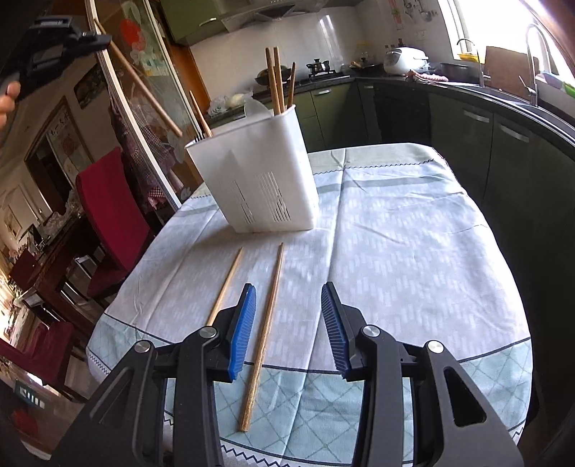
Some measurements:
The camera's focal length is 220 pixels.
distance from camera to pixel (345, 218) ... 29.7 cm
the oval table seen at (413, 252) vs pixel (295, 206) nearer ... the oval table seen at (413, 252)
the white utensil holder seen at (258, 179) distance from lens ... 26.1 cm
